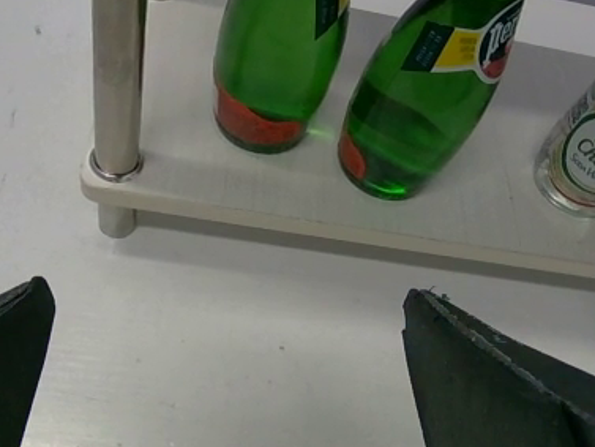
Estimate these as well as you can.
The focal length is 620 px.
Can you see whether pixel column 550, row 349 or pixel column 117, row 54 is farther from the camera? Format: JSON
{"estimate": "pixel column 550, row 349"}
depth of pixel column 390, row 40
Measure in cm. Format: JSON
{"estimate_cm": 32.0}
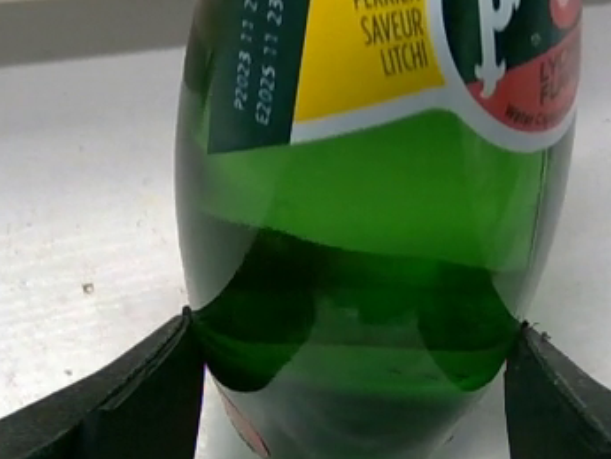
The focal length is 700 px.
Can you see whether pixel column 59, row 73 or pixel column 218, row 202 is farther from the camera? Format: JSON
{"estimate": "pixel column 59, row 73"}
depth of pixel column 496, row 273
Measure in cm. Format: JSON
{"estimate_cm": 9.7}
